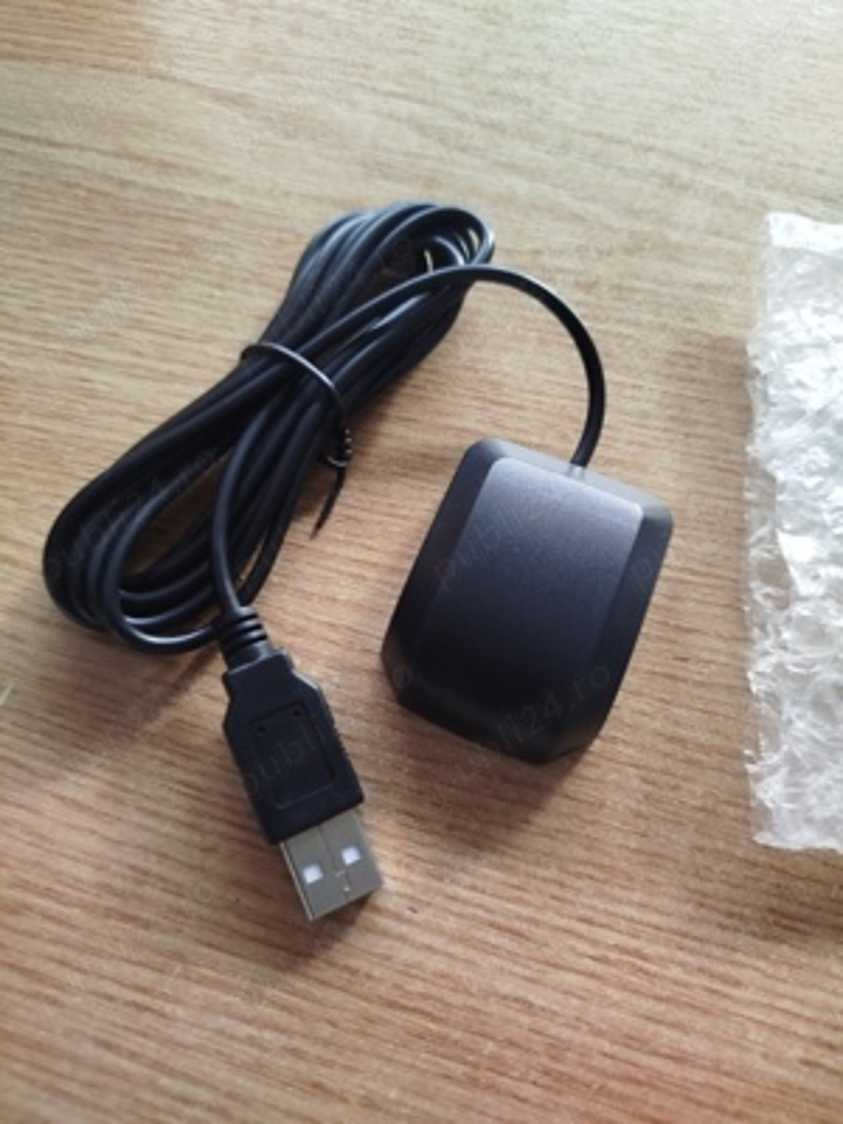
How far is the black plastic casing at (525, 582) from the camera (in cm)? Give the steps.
Edge pixels: (574, 466), (466, 738)
True size ≈ 4.7 cm
Size in pixels = √((574 - 466)² + (738 - 466)²) = 293 px
Focal length ≈ 780 px
Depth = focal length × true size / size in pixels = 780 × 4.7 / 293 = 12.5 cm
